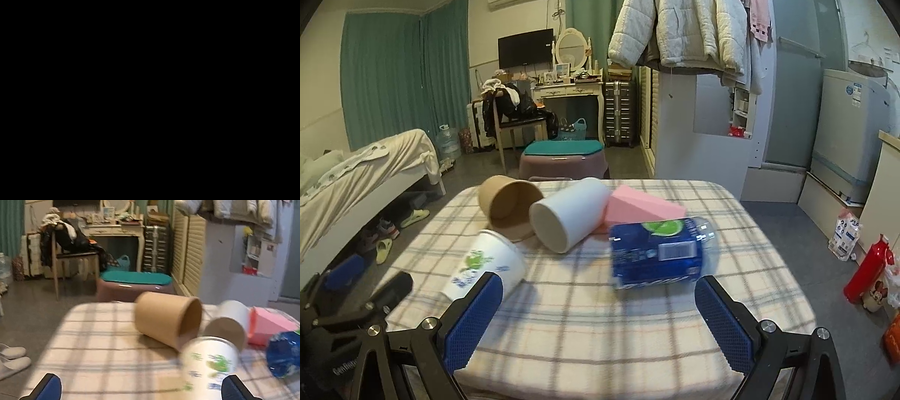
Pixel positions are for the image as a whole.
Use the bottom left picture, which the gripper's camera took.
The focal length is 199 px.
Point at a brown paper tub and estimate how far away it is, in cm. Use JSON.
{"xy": [168, 320], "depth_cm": 27.1}
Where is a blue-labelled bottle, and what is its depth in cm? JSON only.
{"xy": [295, 350], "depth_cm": 21.0}
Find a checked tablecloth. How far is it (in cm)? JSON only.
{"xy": [116, 389], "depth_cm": 22.7}
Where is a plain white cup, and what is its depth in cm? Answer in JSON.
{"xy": [229, 323], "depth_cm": 26.4}
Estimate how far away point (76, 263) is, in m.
2.565
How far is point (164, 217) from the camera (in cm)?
213.9
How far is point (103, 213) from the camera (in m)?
2.317
